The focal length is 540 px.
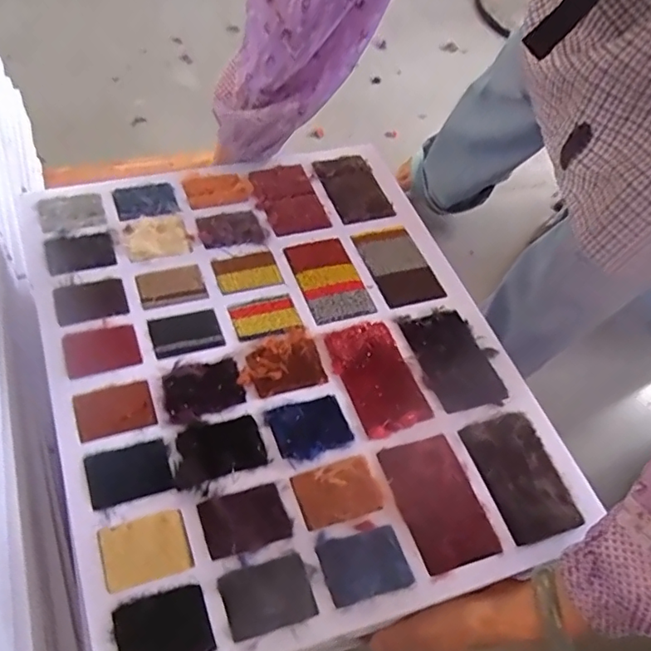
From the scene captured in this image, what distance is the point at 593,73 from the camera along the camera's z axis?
21.50 inches

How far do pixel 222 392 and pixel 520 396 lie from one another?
22.7cm

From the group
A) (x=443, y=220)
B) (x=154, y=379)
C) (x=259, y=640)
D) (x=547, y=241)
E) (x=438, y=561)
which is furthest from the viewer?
(x=443, y=220)

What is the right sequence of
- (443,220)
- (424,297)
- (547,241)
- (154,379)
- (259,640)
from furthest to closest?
(443,220) > (547,241) > (424,297) > (154,379) > (259,640)

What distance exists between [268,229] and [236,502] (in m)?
0.26

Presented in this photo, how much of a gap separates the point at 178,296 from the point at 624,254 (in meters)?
0.41

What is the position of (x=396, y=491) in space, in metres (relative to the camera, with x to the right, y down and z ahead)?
(0.047, 0.114, 0.358)

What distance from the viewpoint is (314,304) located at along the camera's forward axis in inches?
17.86

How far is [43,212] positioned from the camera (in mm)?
463

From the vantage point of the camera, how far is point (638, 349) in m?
1.17

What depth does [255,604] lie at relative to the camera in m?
0.30

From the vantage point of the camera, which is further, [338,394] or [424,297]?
[424,297]

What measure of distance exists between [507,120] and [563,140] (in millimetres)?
308

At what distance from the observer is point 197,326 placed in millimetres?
424

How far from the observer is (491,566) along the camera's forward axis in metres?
0.34

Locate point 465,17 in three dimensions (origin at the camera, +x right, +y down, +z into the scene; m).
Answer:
(0.361, -0.805, 1.655)

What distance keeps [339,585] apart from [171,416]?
160 millimetres

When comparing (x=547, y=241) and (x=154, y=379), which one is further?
(x=547, y=241)

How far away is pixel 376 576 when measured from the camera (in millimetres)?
323

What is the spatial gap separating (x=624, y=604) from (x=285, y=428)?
0.22 meters

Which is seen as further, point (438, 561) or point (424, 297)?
point (424, 297)

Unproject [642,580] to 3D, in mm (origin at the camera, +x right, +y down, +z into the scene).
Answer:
(165, 135, 283)

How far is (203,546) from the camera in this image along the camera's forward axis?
317 millimetres
